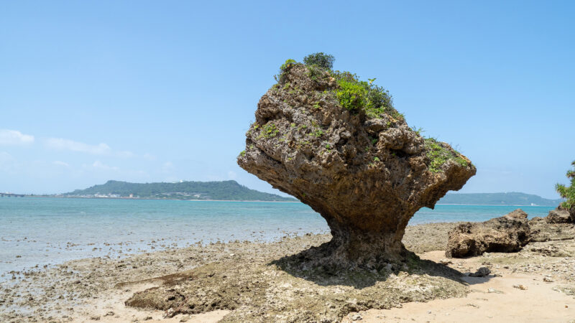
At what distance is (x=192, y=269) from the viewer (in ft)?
37.0

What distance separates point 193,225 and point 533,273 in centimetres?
2554

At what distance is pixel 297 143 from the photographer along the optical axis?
26.3 ft

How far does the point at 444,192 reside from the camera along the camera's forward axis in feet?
31.5

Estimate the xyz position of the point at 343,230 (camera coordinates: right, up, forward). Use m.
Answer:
(1.55, -1.93, 9.59)

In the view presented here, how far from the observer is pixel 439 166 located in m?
8.73

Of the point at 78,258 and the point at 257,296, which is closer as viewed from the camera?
the point at 257,296

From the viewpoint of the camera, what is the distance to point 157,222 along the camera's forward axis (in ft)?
110

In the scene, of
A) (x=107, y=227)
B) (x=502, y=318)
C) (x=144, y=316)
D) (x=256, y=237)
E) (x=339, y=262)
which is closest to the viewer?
(x=502, y=318)

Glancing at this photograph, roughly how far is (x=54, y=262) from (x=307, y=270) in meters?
10.9

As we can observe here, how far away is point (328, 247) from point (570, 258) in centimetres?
796

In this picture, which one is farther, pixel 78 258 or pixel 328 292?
pixel 78 258

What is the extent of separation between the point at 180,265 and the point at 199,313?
617cm

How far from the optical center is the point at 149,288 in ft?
30.4

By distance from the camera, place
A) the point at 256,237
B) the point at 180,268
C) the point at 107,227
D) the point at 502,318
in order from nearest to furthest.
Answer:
the point at 502,318 → the point at 180,268 → the point at 256,237 → the point at 107,227

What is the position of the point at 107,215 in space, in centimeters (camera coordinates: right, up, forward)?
(-2152, -649, 4122)

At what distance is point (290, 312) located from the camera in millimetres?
6809

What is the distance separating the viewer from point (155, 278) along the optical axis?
35.7 ft

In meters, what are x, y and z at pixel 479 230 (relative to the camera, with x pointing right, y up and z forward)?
(7.50, -2.71, 13.45)

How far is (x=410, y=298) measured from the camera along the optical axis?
7.57 meters

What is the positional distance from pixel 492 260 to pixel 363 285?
6.53 meters

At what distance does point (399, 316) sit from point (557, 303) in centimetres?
351

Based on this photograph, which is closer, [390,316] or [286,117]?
[390,316]
